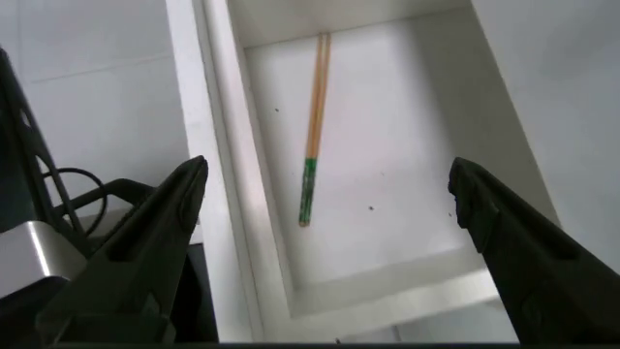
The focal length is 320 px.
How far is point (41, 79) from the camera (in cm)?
81.0
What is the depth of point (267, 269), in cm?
20.3
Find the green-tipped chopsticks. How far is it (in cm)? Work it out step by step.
Position in the image: (314, 126)
Edge pixels: (304, 226), (325, 33)
Apparent size = sqrt((325 - 304)^2 + (226 - 33)^2) = 194 px
Physical size ≈ 23.6 cm
Depth = focal length * physical size / apparent size = 320 * 23.6 / 194 = 38.9 cm
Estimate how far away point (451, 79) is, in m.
0.375
